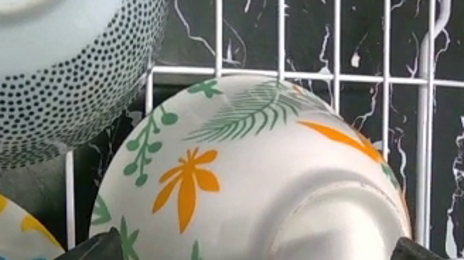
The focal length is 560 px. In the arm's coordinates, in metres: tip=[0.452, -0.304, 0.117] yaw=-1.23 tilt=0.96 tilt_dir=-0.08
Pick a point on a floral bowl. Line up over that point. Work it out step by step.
Floral bowl: at (259, 215)
Spot straight below the gripper: (253, 247)
Error right in the picture ≈ 0.002 m
Error up in the picture ≈ 0.009 m
Picture right, in the arm's axes = (cos(yaw), sin(yaw)) = (cos(-1.23), sin(-1.23)) = (0.334, -0.942)
Picture up, in the arm's axes = (-sin(yaw), cos(yaw)) = (0.942, 0.334)
Move = error right × picture right + error up × picture up = 0.002 × (0.334, -0.942) + 0.009 × (0.942, 0.334) = (0.009, 0.001) m
New position = tip + move = (0.452, -0.304) + (0.009, 0.001) = (0.461, -0.303) m
Length of the move = √(0.009² + 0.001²) = 0.009 m
Lined up before the move (within 0.02 m)? 0.009 < 0.02, so yes
